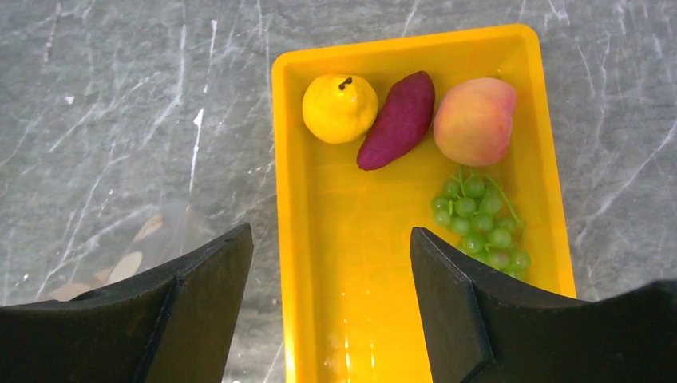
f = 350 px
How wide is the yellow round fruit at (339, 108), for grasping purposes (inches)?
3 in
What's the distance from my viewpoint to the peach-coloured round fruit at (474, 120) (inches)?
12 in
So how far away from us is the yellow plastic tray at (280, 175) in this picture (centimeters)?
32 cm
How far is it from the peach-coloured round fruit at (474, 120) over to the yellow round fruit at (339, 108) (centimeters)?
12 cm
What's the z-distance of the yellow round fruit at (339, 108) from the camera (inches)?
12 in
